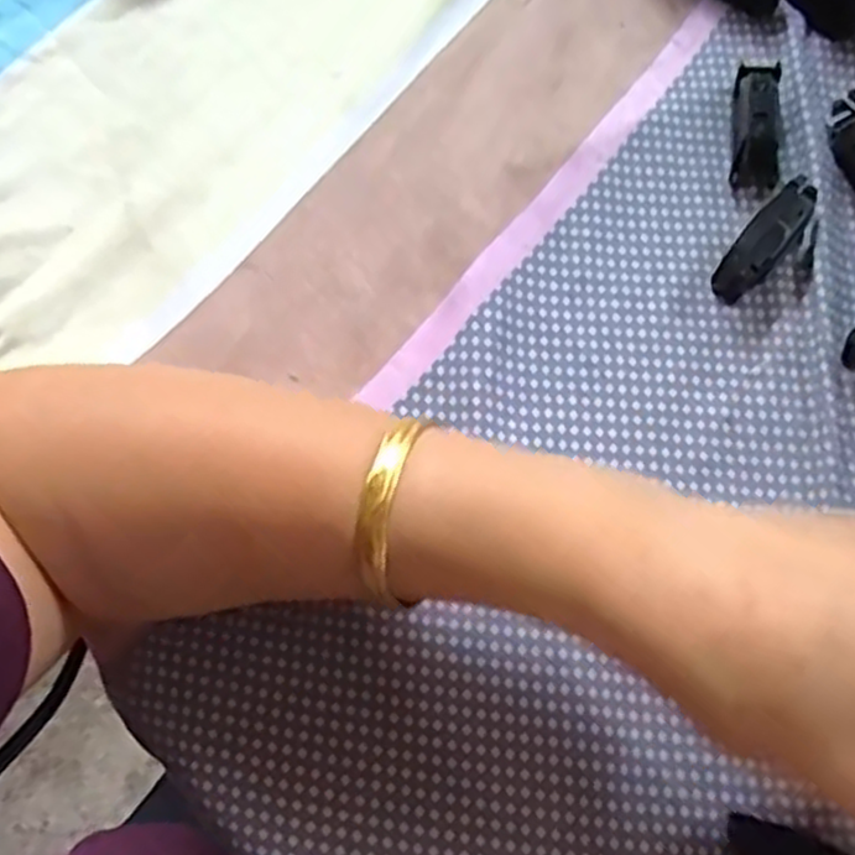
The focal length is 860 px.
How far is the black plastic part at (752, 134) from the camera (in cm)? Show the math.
Endpoints: (758, 66), (753, 186)
Physical size ≈ 4.6 cm
Size in pixels = √((758 − 753)² + (186 − 66)²) = 120 px
Distance = focal length × physical size / size in pixels = 860 × 4.6 / 120 = 33.0 cm
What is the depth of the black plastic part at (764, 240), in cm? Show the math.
Endpoints: (713, 294), (817, 190)
Physical size ≈ 5.3 cm
Size in pixels = √((817 − 713)² + (294 − 190)²) = 147 px
Distance = focal length × physical size / size in pixels = 860 × 5.3 / 147 = 31.0 cm
